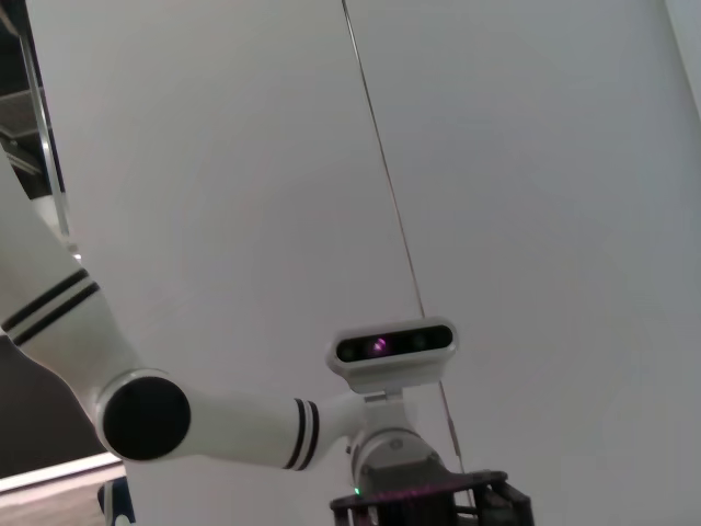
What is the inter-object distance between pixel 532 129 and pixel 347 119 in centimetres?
24.7

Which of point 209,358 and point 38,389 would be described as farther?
point 38,389

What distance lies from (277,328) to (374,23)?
17.04 inches

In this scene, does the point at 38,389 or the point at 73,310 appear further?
the point at 38,389

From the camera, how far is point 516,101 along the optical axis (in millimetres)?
889

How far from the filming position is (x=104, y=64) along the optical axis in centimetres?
92.6

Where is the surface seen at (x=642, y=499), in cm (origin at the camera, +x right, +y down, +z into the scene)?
(35.1, 29.0, 82.8)

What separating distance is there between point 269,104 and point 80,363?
53.5 centimetres

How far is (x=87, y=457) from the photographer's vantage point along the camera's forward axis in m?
4.315

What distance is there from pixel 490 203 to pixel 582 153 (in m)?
0.136

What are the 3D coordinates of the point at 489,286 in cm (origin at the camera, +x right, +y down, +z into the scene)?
(17.2, 2.9, 86.9)

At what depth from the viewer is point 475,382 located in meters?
0.855

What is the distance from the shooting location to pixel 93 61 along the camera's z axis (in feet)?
3.041

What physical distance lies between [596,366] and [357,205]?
0.371 m

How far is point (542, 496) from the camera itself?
2.742 feet

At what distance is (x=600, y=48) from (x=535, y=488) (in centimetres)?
57.6

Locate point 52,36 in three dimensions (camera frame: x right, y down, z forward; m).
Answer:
(-0.426, -0.318, 0.933)

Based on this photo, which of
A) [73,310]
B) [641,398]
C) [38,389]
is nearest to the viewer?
[73,310]

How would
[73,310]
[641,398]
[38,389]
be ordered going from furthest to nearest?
[38,389]
[641,398]
[73,310]

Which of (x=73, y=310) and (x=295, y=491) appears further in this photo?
(x=295, y=491)

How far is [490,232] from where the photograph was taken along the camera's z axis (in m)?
0.877

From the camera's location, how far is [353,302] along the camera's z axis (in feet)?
2.864

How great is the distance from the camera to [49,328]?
1.496ft
